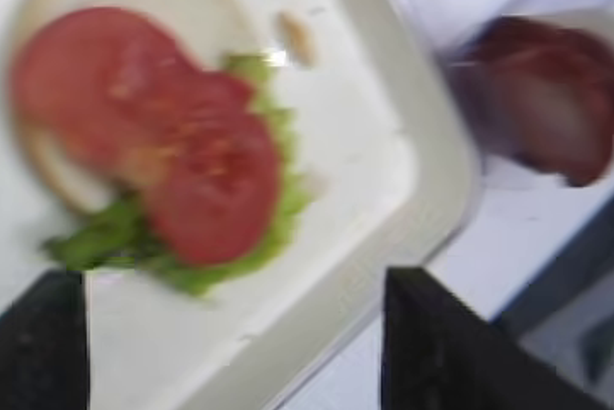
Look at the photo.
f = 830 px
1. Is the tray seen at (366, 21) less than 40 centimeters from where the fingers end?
Yes
